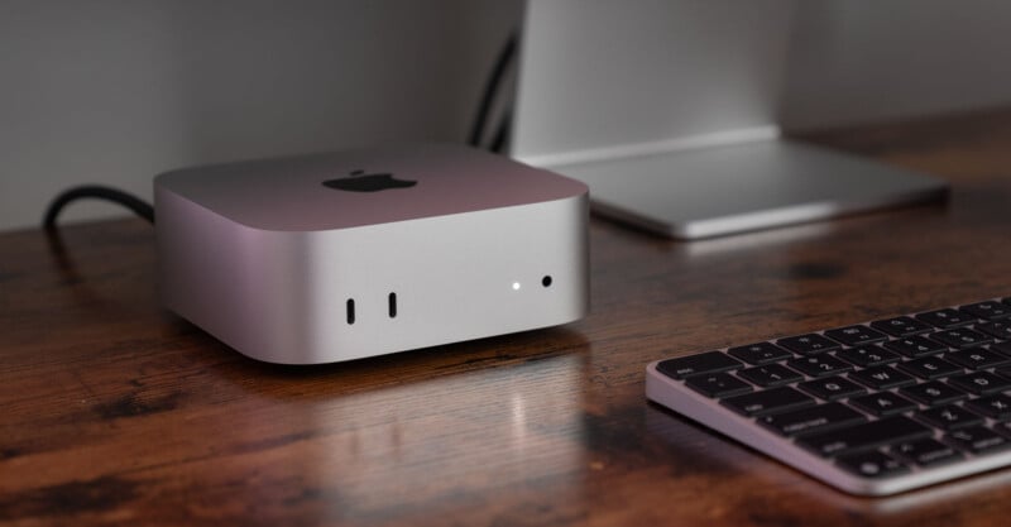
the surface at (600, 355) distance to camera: 0.763 metres
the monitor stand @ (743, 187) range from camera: 0.969 metres
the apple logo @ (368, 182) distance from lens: 0.791 metres
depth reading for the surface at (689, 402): 0.693 metres
